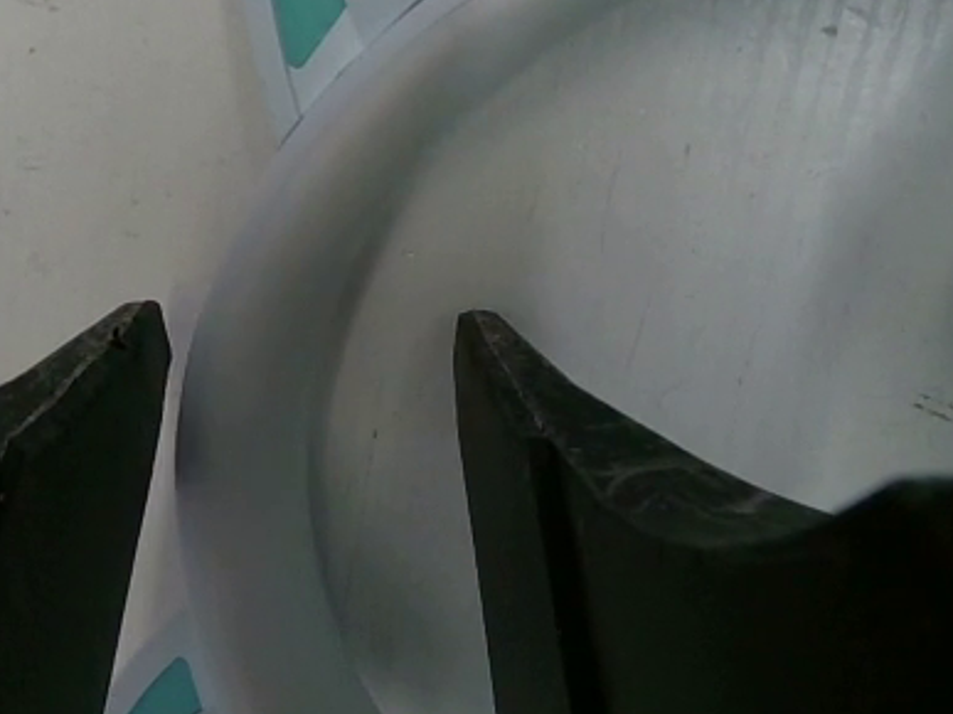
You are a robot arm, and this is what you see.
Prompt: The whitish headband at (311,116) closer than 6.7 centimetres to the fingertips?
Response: yes

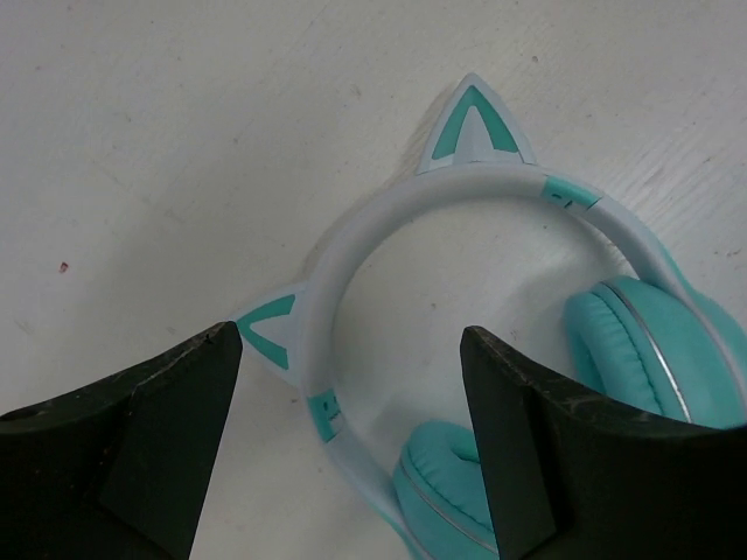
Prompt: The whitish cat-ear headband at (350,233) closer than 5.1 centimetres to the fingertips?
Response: no

